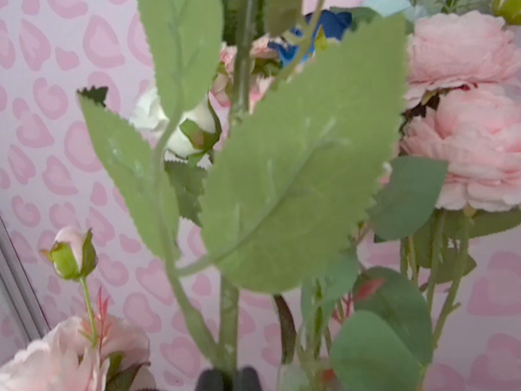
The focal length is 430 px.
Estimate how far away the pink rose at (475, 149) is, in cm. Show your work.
Real size ≈ 6.6 cm
Edges: (473, 87), (477, 208)
Apparent size = √((477 - 473)² + (208 - 87)²) = 121 px
Depth = focal length × real size / apparent size = 430 × 6.6 / 121 = 23.5 cm
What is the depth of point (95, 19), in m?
0.55
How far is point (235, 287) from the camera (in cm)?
9.0
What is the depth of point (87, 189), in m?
0.65
